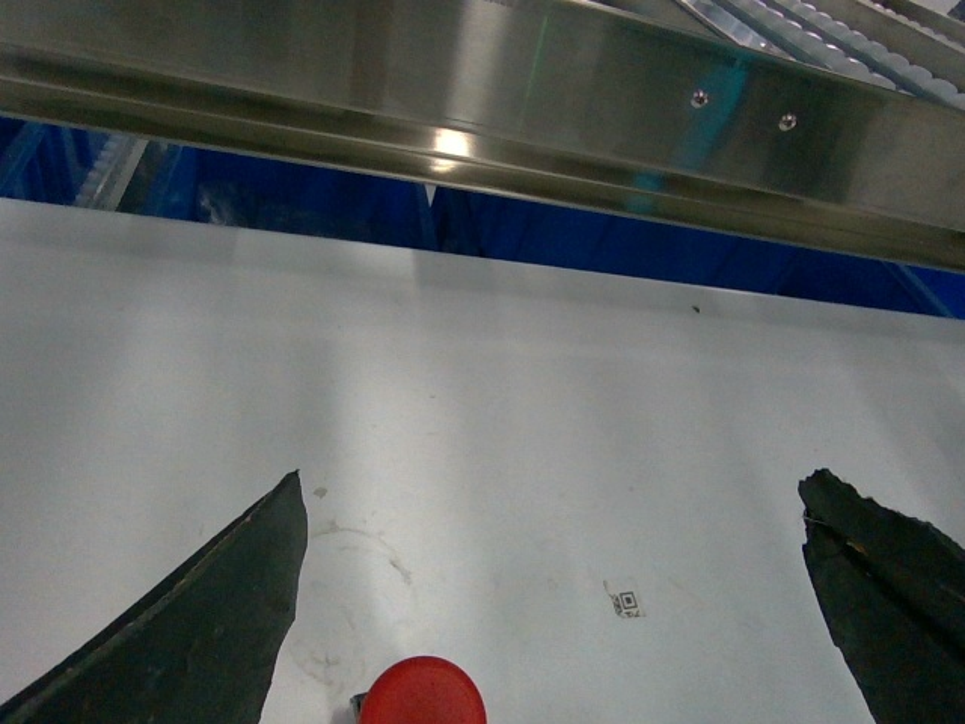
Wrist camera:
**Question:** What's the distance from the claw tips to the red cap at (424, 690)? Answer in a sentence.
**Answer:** The distance from the fingertips to the red cap at (424, 690) is 11 centimeters.

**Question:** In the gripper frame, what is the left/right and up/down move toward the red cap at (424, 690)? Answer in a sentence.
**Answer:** Aligning the claw with the red cap at (424, 690) in the gripper's frame takes 3 centimeters to the left and 10 centimeters down.

